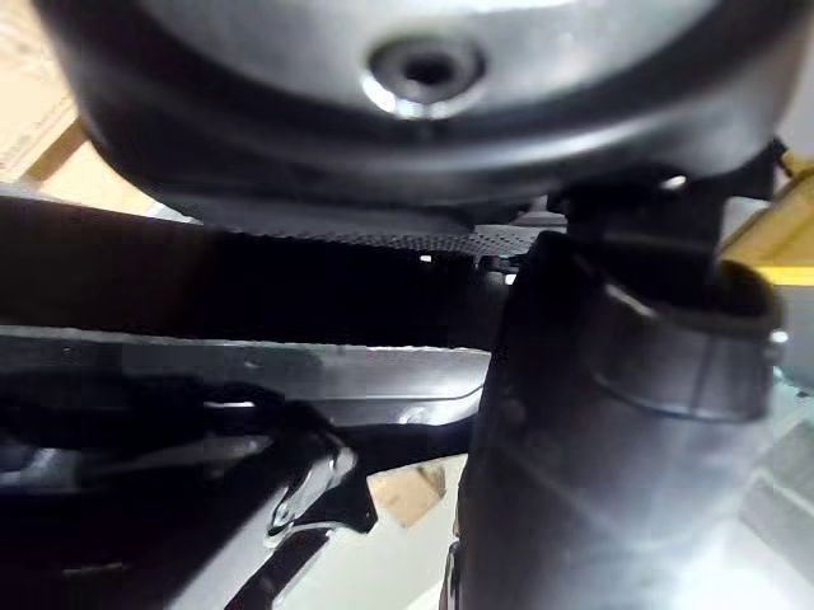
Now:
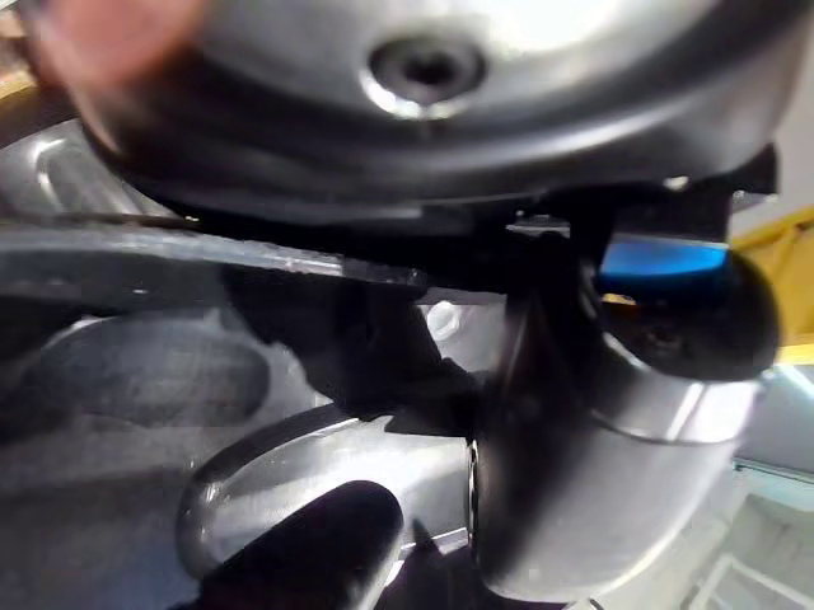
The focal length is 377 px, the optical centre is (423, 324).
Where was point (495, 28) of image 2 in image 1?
moved
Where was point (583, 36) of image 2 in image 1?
moved
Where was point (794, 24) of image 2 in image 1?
on the gripper
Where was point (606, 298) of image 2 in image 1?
moved
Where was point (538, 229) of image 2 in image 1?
on the gripper
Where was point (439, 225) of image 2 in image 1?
on the gripper
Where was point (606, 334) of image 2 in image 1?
on the gripper
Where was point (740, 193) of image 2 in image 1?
on the gripper
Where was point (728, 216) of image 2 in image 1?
on the gripper
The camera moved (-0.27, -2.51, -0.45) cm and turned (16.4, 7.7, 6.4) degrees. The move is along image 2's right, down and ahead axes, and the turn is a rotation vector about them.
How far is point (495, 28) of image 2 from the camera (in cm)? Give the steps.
In image 1: it moved, so can't triangulate
Depth by eye: about 3.8 cm
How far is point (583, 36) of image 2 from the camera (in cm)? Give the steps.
In image 1: it moved, so can't triangulate
Depth by eye: about 3.8 cm
